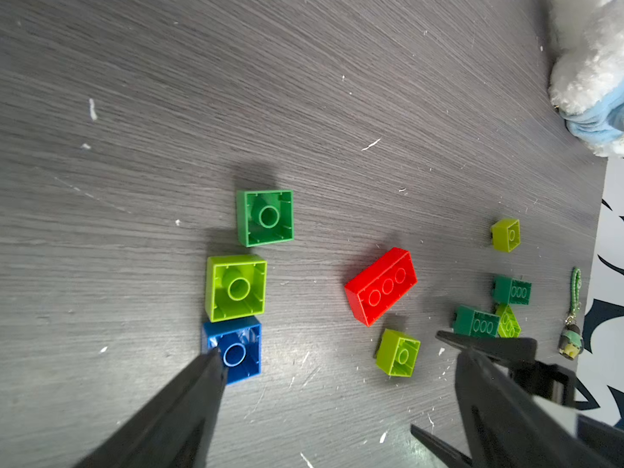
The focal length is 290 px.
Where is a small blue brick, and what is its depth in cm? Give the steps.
Pixel: (233, 334)
Edges: (229, 320), (238, 381)
Size in pixels = √((238 - 229)² + (381 - 320)²) = 62 px
Real size ≈ 3.6 cm
Depth = focal length · real size / size in pixels = 290 · 3.6 / 62 = 16.8 cm
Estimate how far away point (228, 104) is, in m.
0.18
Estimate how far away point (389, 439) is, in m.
0.29
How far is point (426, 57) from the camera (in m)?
0.28
